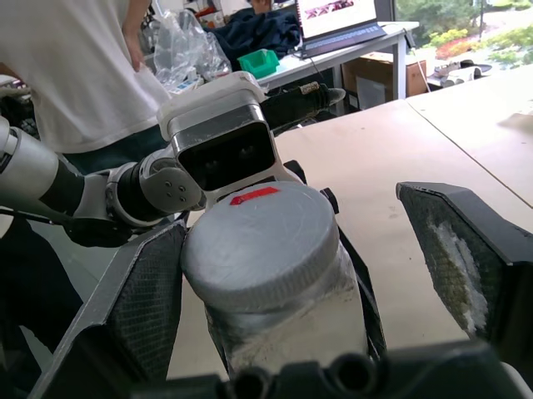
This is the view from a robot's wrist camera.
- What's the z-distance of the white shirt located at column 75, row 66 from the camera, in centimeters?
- ~94.8 centimeters.
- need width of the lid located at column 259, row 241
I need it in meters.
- ~0.044 meters.
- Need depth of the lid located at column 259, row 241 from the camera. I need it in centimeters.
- ~9.0 centimeters.
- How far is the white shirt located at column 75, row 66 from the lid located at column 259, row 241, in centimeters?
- ~109.4 centimeters.
